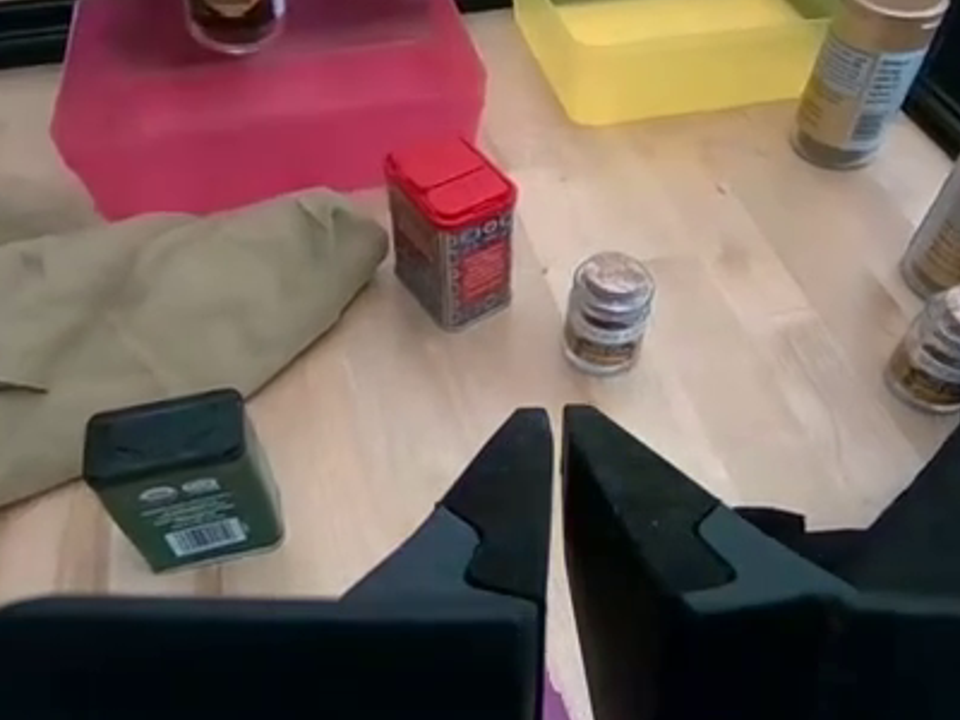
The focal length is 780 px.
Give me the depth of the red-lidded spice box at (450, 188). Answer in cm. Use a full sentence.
Relative to the camera, the red-lidded spice box at (450, 188) sits at a depth of 38.0 cm.

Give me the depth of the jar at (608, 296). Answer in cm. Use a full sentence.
Relative to the camera, the jar at (608, 296) sits at a depth of 37.0 cm.

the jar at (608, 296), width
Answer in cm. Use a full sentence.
A gripper closing on the jar at (608, 296) needs an opening of about 3.8 cm.

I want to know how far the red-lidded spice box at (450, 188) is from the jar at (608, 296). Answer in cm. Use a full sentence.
From the red-lidded spice box at (450, 188) to the jar at (608, 296) it is 9.2 cm.

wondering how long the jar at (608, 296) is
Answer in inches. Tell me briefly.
The length of the jar at (608, 296) is about 2.5 in.

